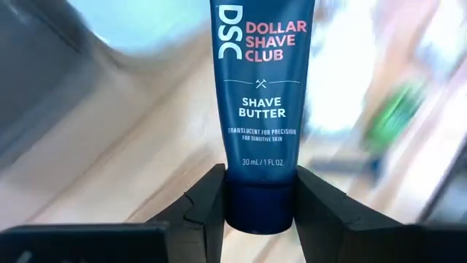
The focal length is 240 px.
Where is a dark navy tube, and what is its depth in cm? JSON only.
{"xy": [261, 28], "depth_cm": 8.3}
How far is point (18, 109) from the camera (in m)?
0.184
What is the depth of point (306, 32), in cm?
8.5
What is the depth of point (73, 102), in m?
0.198
